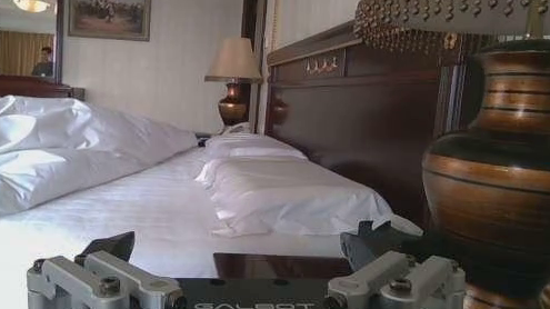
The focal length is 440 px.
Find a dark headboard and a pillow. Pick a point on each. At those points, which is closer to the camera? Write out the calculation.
Dark headboard: pixel (360, 107), depth ≈ 145.5 cm
Pillow: pixel (281, 193), depth ≈ 107.1 cm
Depths: 107.1 < 145.5
Closer to the camera: pillow
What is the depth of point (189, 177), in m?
1.73
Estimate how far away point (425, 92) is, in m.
1.09
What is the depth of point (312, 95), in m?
1.95
